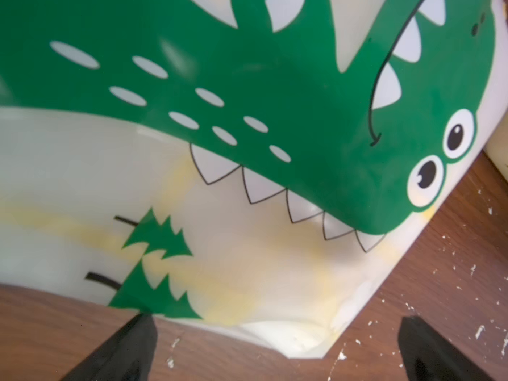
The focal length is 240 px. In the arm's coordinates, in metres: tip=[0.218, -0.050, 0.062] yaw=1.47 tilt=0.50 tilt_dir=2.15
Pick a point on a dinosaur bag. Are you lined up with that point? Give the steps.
Dinosaur bag: at (211, 122)
Where the gripper would land: (267, 299)
Offset right in the picture ≈ -0.021 m
Offset up in the picture ≈ 0.070 m
Picture right, in the arm's axes = (cos(yaw), sin(yaw)) = (cos(1.47), sin(1.47)) = (0.101, 0.995)
Picture up, in the arm's axes = (-sin(yaw), cos(yaw)) = (-0.995, 0.101)
Move = offset right * picture right + offset up * picture up = -0.021 * (0.101, 0.995) + 0.070 * (-0.995, 0.101) = (-0.072, -0.014) m
New position = tip + move = (0.218, -0.050) + (-0.072, -0.014) = (0.146, -0.064) m
Distance to move = sqrt((-0.072)^2 + (-0.014)^2) = 0.073 m
Lined up (within 0.02 m)? 0.073 >= 0.02, so no
